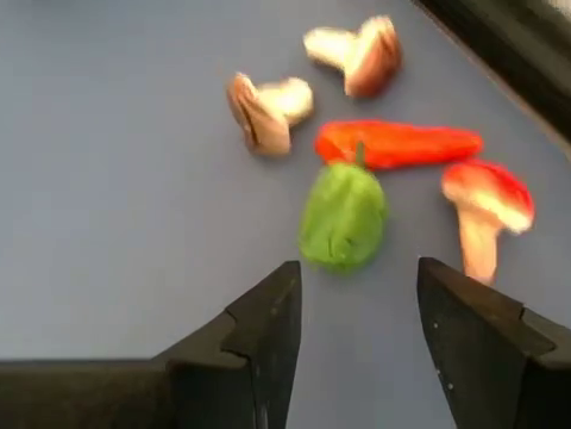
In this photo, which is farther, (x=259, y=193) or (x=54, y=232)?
(x=54, y=232)

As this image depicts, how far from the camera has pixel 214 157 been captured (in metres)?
0.159

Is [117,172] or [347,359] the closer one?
[347,359]

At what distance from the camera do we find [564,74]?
12.3cm

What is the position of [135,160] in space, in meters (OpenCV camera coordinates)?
(-0.063, -0.023, 0.170)

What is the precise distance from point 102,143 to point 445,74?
0.147m

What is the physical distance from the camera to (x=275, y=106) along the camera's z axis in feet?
0.439

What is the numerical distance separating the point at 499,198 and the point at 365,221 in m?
0.040

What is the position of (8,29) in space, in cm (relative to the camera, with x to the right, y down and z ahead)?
(-14.5, -9.7, 21.5)

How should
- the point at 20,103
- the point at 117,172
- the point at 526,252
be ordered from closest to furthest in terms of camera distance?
the point at 526,252 < the point at 117,172 < the point at 20,103

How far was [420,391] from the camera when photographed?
0.382 feet

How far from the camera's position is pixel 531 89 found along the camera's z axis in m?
0.130

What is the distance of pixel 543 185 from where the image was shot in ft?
0.402

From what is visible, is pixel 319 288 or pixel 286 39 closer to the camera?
pixel 319 288

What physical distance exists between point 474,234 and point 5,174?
0.659ft

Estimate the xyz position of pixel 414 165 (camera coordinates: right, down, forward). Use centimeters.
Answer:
(4.7, -1.8, 13.6)

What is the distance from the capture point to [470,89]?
5.42 inches

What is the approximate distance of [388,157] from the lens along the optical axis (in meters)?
0.129

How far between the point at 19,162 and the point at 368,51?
0.164 m

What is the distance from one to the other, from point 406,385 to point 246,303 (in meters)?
0.071

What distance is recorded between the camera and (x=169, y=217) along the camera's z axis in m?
0.157

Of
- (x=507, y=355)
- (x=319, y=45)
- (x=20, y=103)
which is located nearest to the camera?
(x=507, y=355)
